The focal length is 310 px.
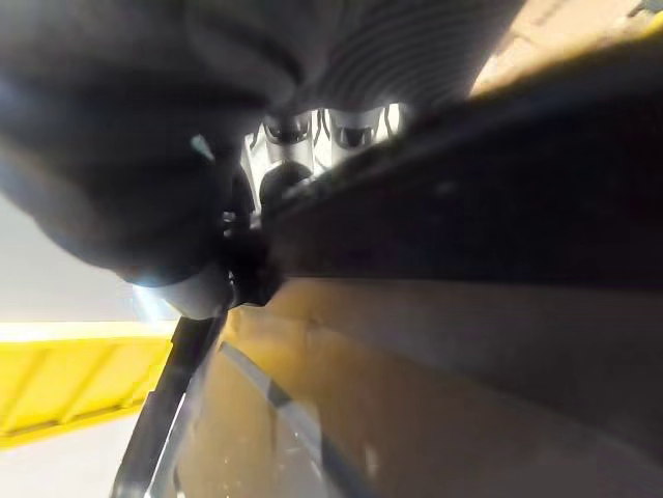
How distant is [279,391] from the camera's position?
0.255 feet

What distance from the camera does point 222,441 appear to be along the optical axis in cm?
10.4

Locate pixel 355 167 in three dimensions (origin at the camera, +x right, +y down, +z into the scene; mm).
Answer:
(7, -19, 63)

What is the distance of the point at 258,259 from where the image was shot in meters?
0.089

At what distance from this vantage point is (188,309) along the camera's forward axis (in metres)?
0.080

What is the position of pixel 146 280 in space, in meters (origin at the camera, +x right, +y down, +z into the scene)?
(-0.036, 0.004, 0.064)

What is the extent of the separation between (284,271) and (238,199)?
0.025 m

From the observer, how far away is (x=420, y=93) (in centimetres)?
6.1

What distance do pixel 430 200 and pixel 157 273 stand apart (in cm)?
5.4

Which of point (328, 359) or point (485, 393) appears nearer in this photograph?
point (485, 393)

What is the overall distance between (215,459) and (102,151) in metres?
0.108

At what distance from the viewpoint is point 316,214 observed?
6.9 centimetres

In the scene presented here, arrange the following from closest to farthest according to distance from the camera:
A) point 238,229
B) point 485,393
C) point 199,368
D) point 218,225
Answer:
point 485,393
point 218,225
point 238,229
point 199,368

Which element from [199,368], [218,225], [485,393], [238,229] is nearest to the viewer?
[485,393]

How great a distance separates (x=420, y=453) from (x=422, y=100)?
0.063 metres

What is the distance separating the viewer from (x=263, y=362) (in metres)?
0.086

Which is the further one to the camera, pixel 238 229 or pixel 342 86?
pixel 238 229

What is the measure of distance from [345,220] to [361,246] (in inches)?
1.10

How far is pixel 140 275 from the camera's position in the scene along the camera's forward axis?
0.062 m

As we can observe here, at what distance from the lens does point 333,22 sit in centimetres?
4.7

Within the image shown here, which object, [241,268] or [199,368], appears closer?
[241,268]

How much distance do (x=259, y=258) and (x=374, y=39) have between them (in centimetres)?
5.8

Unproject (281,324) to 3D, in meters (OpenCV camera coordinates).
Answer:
(-0.011, 0.017, 0.082)
